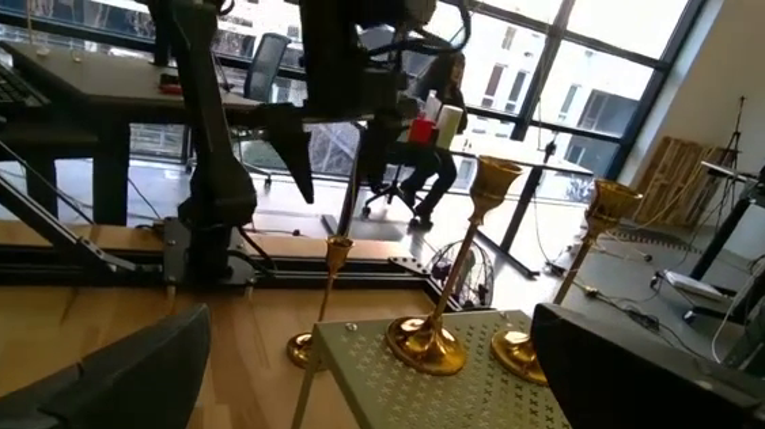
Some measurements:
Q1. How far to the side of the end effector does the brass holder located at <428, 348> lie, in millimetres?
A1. 60 millimetres right

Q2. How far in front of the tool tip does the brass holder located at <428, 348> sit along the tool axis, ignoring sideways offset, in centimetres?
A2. 19.9 centimetres

